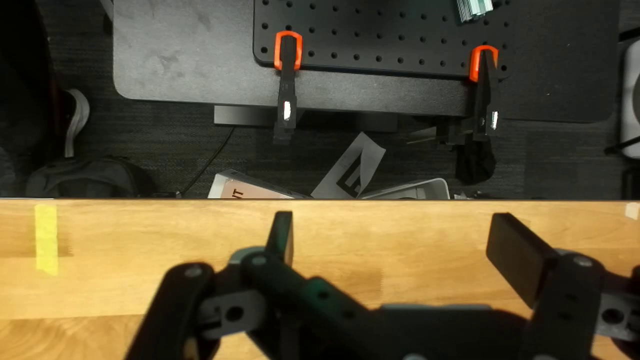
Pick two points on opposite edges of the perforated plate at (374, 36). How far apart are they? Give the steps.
True size: about 35.6 cm
Edge pixels: (253, 38), (511, 38)
Size in pixels = 511 - 253 = 258 px
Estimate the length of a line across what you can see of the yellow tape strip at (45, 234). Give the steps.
True size: about 8.6 cm
Edge pixels: (45, 205), (47, 273)
Size in pixels = sqrt((47 - 45)^2 + (273 - 205)^2) = 68 px
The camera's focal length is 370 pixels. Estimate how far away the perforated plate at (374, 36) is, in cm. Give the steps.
Depth = focal length * true size / size in pixels = 370 * 35.6 / 258 = 51.1 cm
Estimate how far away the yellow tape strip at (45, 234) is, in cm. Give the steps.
Depth = focal length * true size / size in pixels = 370 * 8.6 / 68 = 46.8 cm
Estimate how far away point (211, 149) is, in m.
1.234
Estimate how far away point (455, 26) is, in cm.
50.0
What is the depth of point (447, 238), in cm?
52.5
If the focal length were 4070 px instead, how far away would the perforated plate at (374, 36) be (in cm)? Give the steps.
Depth = focal length * true size / size in pixels = 4070 * 35.6 / 258 = 561.6 cm
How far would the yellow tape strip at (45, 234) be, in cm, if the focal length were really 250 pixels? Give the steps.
Depth = focal length * true size / size in pixels = 250 * 8.6 / 68 = 31.6 cm
